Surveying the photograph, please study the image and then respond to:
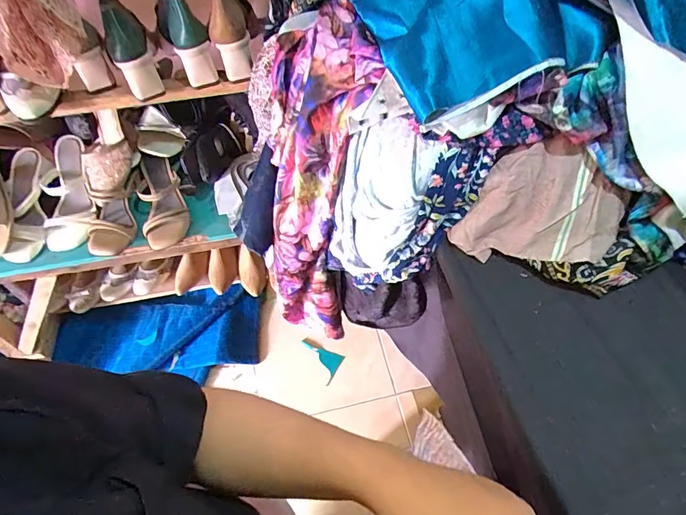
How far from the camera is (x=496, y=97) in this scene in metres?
0.422

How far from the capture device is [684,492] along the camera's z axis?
35.6cm

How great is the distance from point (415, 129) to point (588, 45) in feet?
0.618

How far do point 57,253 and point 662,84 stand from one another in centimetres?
99.3

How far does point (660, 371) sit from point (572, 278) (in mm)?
116

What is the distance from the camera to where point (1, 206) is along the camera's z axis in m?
0.859

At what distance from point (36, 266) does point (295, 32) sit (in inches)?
27.28

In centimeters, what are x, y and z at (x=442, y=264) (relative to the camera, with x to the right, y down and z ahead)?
(11.7, 0.9, 50.2)

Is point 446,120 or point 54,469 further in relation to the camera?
point 446,120

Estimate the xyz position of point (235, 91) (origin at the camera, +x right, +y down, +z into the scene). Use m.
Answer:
(-0.185, -0.286, 0.742)

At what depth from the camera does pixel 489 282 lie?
478 millimetres

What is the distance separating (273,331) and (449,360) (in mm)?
611

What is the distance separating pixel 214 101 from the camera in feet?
2.834

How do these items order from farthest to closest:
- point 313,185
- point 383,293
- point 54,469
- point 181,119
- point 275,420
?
point 181,119 > point 383,293 > point 313,185 > point 275,420 > point 54,469

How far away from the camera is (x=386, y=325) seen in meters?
0.797

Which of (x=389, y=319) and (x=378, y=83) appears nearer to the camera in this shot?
(x=378, y=83)

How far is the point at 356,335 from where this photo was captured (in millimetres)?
1348

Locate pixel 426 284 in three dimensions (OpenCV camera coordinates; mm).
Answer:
(186, 60, 952)

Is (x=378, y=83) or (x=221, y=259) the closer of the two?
(x=378, y=83)

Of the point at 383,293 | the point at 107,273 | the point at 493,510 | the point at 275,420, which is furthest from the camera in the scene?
the point at 107,273

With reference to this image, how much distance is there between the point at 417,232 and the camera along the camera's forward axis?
19.71 inches

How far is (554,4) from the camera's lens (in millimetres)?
436

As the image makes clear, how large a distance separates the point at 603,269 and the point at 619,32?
9.30 inches
